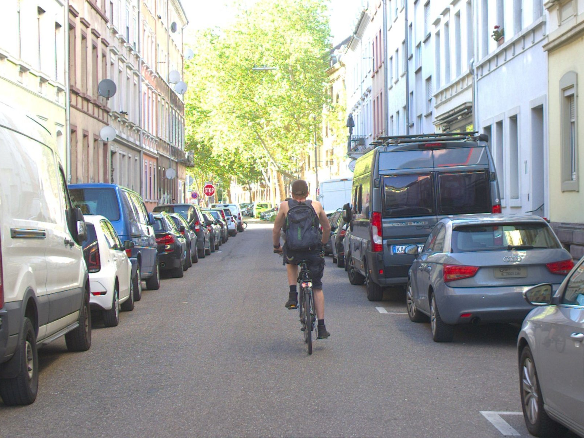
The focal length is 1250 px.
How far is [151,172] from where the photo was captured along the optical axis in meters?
59.6

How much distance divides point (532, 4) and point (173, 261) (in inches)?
392

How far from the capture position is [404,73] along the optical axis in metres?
58.4

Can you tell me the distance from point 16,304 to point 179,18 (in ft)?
225

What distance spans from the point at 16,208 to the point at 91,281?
12.9ft

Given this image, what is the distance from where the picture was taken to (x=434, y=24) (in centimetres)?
4543

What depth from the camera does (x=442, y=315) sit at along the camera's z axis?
14404 mm

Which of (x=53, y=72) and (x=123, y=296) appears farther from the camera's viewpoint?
(x=53, y=72)

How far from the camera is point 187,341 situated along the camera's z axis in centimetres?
1432

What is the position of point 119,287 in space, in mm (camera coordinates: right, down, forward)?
(-2204, 873, 16051)

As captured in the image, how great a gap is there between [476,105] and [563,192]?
31.2 ft

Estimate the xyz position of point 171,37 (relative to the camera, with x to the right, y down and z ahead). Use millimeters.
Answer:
(-6890, -10260, 71137)

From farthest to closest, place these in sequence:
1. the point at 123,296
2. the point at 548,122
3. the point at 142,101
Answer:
the point at 142,101 > the point at 548,122 > the point at 123,296

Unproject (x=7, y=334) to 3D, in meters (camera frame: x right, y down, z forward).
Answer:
(-2.02, 0.81, 8.90)

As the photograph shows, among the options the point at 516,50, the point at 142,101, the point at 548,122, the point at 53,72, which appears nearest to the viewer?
the point at 548,122

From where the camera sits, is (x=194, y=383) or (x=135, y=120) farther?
(x=135, y=120)

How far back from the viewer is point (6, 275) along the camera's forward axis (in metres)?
8.98

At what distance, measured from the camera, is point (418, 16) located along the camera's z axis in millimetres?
50219

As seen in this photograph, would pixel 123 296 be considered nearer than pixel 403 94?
Yes

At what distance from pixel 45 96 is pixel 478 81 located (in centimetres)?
1199

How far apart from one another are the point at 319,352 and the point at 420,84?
127ft

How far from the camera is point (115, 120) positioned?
47.2m

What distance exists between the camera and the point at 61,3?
36046 millimetres
